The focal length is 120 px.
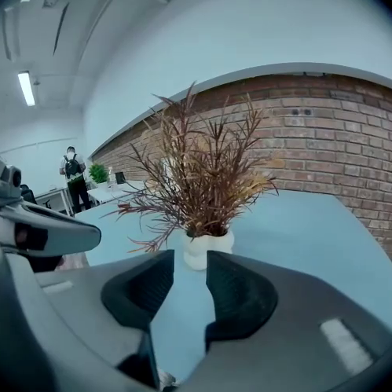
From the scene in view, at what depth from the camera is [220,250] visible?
179mm

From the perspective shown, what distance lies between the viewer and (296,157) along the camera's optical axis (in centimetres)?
52.0

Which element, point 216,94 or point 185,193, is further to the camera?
point 216,94

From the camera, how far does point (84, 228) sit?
0.09 meters

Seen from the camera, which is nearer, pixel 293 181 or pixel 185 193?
pixel 185 193

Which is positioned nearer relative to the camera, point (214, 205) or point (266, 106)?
point (214, 205)

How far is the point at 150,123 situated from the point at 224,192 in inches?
47.20

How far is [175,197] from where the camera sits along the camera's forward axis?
14.9 centimetres

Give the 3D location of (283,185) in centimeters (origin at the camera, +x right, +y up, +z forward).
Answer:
(50.2, 6.0, 59.5)

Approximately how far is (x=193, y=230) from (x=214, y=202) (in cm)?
5.6

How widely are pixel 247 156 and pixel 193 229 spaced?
0.66 meters

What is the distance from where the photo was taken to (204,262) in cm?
18.9

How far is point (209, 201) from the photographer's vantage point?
147mm

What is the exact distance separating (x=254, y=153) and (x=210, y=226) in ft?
2.11

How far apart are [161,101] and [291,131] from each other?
877 mm

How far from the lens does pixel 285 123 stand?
0.50 metres

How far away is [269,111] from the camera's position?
519mm

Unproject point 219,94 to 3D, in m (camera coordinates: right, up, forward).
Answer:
(0.163, 0.660, 0.620)

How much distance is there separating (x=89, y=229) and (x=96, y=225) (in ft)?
1.29

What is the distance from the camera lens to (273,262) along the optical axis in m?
0.19

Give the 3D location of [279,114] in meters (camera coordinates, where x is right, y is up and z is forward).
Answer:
(0.461, 0.440, 0.497)
